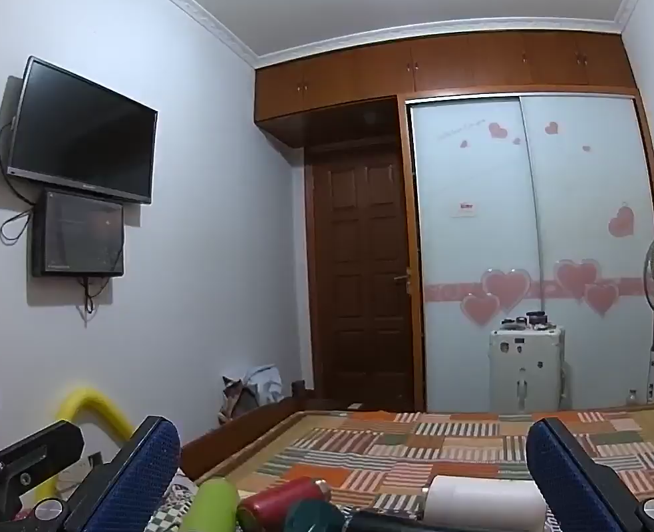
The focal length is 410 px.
Input: What is the direct line distance between the point at [315, 337] and the point at [501, 74]? (in feet)
Output: about 7.6 feet
Input: What is the direct line distance between the point at [137, 372] and the point at [275, 408]? (in feet)
Output: about 2.1 feet
Input: What is the direct line distance between the point at [465, 26] and the point at [616, 329]? (in feet)
Output: about 6.8 feet
Input: distance from camera to the point at [137, 372]? (in feet)
Output: about 5.1 feet
Input: Estimate depth: the point at [616, 329]. (in feet)
Output: about 6.1 feet
Input: Of the point at [315, 337] and the point at [465, 26], which sits deeper in the scene?
Output: the point at [315, 337]
Input: Guess how far the point at [275, 408] is from the lens. (in feet)
Output: about 4.8 feet
Input: What distance separates the point at [501, 74] from the camera? (in feet)
Output: about 7.1 feet
